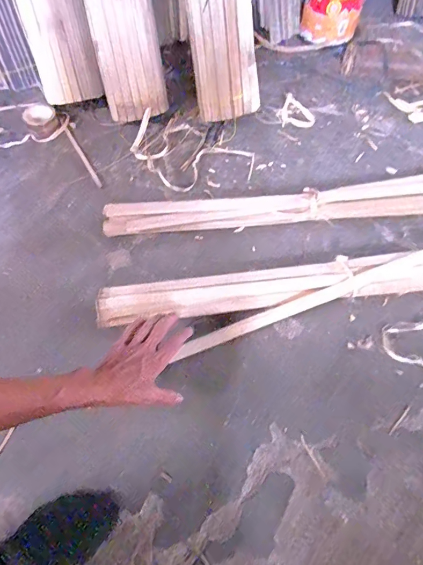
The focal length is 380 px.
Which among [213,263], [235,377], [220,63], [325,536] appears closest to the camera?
[325,536]

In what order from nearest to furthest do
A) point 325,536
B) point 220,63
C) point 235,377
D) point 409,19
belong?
1. point 325,536
2. point 235,377
3. point 220,63
4. point 409,19

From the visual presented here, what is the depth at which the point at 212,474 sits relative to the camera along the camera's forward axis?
526 mm

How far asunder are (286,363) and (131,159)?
54.6 centimetres

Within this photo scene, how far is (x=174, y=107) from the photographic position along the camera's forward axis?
2.855ft

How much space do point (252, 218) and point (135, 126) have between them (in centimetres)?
35.8

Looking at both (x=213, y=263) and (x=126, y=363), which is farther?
(x=213, y=263)

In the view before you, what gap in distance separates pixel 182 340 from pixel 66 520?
11.54 inches

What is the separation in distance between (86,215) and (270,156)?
1.362 ft

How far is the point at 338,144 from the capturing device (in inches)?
34.34

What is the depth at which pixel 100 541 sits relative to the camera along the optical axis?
479 millimetres

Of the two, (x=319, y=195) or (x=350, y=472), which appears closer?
(x=350, y=472)

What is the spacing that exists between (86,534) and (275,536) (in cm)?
25.1

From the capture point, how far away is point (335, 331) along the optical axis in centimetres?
64.4

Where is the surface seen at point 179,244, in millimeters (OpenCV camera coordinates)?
(-62, -71, 715)

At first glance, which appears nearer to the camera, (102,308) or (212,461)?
(212,461)

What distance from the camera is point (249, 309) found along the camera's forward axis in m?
0.64

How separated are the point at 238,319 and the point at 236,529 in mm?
299

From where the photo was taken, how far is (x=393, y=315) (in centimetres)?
65.6

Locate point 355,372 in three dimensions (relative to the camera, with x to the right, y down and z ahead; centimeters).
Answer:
(22.4, 14.2, 61.0)

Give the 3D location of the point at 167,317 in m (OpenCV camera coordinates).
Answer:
(-0.066, 0.053, 0.553)

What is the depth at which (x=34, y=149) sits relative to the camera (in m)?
0.85

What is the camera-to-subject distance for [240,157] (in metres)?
0.85
